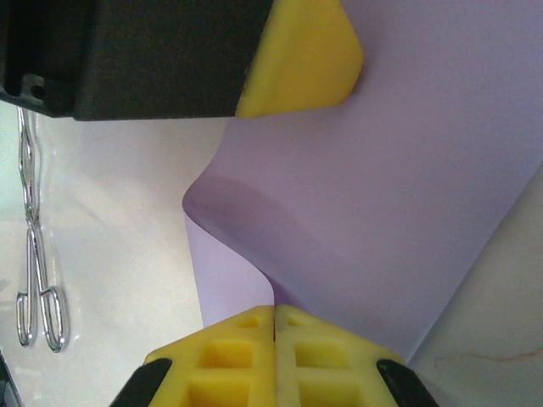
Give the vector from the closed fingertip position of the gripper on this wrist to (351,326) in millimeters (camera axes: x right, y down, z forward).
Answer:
(24, 4, 7)

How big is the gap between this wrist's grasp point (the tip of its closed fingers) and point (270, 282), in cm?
2.7

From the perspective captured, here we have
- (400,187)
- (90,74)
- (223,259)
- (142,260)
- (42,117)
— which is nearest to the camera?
(90,74)

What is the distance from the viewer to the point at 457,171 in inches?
3.29

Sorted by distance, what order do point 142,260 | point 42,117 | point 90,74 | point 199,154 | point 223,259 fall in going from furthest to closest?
point 42,117 > point 142,260 > point 199,154 > point 223,259 > point 90,74

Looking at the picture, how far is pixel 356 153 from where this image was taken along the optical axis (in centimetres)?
10.0

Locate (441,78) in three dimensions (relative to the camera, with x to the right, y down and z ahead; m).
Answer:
(0.045, -0.033, 0.086)

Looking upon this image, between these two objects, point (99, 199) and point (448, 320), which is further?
point (99, 199)

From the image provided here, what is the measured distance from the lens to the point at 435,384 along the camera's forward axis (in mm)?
86

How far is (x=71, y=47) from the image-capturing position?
0.073 meters

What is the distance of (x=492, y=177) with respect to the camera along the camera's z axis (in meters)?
0.079

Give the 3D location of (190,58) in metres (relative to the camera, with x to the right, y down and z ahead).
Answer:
(-0.016, -0.029, 0.067)

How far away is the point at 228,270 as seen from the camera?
0.121m

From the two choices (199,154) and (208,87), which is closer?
(208,87)

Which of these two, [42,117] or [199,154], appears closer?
[199,154]

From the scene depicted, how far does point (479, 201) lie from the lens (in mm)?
80

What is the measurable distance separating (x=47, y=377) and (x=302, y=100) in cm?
30.0

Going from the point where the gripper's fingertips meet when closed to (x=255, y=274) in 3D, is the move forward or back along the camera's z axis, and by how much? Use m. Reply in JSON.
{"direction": "forward", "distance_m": 0.020}

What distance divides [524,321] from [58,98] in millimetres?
117

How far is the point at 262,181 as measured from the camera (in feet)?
0.405

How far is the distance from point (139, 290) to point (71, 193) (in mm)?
104

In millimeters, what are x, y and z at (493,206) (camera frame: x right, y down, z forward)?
(53, 1, 79)

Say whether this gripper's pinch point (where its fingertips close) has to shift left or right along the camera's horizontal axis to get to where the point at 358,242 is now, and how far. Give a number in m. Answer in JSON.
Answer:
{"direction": "right", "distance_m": 0.025}

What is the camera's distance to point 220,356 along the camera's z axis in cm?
7.3

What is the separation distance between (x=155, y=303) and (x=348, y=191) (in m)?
0.117

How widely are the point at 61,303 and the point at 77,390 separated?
0.059m

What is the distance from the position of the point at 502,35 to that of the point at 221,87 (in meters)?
0.067
